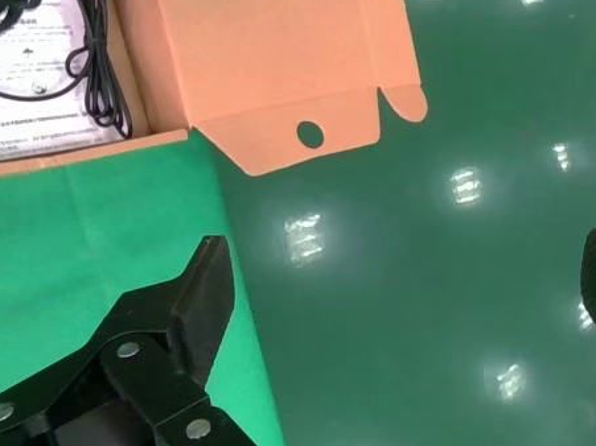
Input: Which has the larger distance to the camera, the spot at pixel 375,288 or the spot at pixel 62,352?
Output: the spot at pixel 375,288
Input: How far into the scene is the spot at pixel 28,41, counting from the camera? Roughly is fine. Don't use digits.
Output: three hundred ninety-nine millimetres
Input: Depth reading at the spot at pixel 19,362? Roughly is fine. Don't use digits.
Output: three hundred eighty-six millimetres
